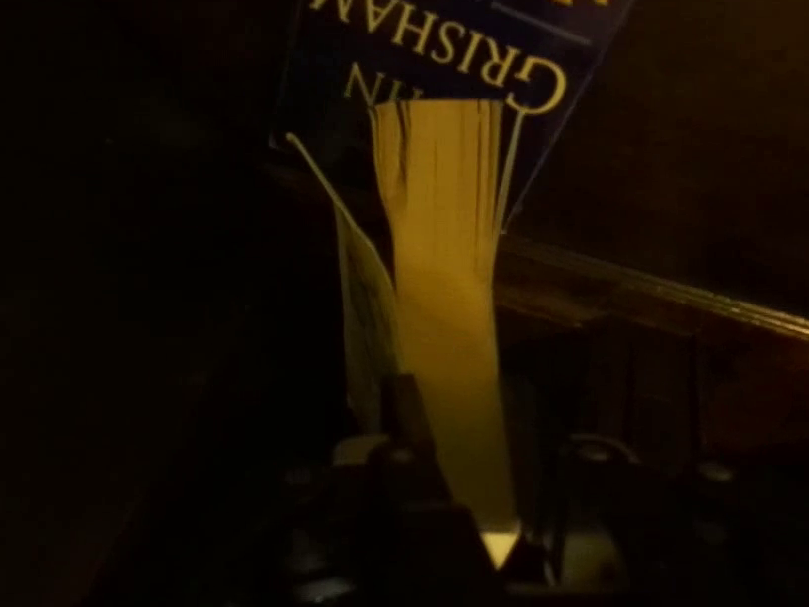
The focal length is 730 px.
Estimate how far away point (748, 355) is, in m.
0.337
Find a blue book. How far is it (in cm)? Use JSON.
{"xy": [407, 33], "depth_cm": 25.6}
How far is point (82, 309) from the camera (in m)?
0.246
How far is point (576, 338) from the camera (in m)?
0.341
